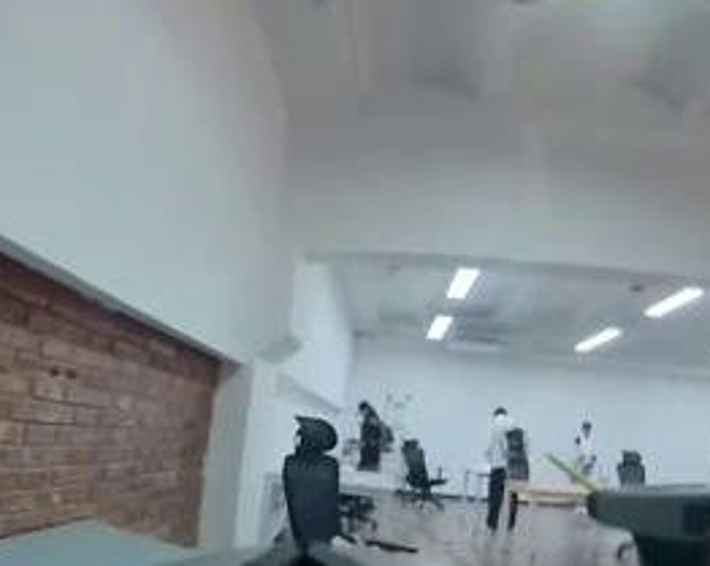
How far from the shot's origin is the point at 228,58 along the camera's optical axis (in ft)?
5.402

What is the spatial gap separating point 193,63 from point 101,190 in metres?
0.716

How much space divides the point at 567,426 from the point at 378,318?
117.67 inches

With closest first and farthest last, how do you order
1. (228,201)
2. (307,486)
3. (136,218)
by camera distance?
(136,218), (307,486), (228,201)

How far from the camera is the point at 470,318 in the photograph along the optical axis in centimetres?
547.2

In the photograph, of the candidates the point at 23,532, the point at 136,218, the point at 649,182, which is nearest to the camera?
the point at 23,532

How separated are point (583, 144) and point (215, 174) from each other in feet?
7.176

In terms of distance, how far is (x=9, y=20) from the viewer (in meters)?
0.571

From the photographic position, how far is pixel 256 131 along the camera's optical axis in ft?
6.646

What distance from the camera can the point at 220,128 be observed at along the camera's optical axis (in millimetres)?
1605

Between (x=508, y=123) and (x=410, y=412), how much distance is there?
4.104 m

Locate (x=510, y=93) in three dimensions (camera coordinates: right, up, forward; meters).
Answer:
(0.970, 1.180, 2.462)

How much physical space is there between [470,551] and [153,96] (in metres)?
4.609

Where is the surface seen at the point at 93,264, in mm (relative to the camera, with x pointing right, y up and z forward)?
(-630, 63, 884)

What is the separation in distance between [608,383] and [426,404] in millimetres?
2570

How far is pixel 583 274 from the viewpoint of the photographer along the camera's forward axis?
2.280 meters

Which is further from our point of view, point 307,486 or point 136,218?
point 307,486

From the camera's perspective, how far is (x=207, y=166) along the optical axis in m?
1.504

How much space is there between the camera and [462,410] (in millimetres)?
5442

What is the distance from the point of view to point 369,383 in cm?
568.2

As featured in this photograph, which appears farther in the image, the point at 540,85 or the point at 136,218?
the point at 540,85

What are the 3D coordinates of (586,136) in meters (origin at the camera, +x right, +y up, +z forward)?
(1.457, 0.941, 2.458)

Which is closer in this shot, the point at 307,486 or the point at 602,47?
the point at 307,486
